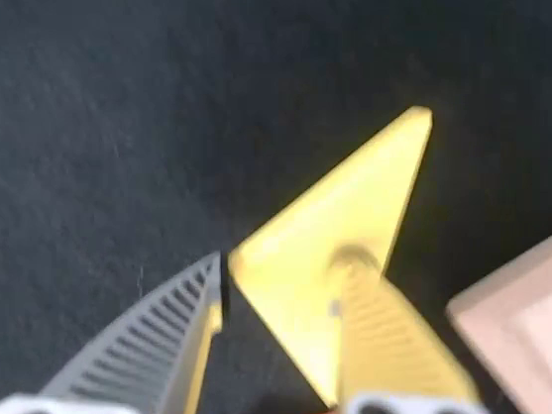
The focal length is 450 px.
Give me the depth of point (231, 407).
I'd estimate 14 cm.
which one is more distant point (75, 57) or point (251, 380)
Point (251, 380) is further.
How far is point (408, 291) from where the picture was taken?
About 13 cm.
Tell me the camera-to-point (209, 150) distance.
12 cm from the camera.
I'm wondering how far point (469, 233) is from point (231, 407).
9 cm
